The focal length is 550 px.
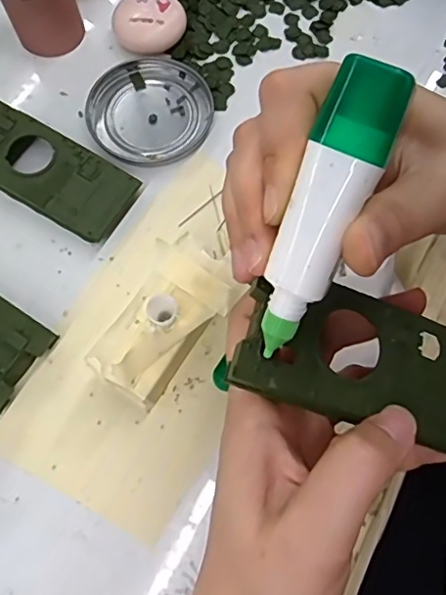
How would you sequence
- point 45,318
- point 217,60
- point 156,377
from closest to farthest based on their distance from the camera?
1. point 156,377
2. point 45,318
3. point 217,60

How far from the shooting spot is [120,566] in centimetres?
28.9

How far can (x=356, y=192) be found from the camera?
158 millimetres

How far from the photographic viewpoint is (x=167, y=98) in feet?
1.174

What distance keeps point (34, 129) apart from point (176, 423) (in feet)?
0.626

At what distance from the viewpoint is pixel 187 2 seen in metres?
0.370

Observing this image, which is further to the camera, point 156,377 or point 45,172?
point 45,172

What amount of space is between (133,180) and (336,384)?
0.188 m

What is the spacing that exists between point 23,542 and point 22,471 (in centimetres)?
3.2

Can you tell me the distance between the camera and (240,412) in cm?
20.9

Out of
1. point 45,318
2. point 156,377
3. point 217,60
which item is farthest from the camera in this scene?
point 217,60

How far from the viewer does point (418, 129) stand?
0.190 meters

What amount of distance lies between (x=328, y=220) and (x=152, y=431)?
7.11 inches

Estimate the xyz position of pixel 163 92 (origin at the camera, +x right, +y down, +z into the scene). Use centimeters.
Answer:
(-4.0, -13.9, 35.9)

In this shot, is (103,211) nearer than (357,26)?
Yes

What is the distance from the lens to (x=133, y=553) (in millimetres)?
290

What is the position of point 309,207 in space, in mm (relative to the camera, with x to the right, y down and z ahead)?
(26, -28, 164)

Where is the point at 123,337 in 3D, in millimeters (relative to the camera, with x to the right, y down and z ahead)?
(-48, 17, 282)

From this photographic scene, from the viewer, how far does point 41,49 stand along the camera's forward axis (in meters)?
0.360

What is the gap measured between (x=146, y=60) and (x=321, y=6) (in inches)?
5.36

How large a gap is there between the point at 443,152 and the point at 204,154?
7.37 inches

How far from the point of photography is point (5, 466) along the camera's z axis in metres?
0.300

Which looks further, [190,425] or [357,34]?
[357,34]
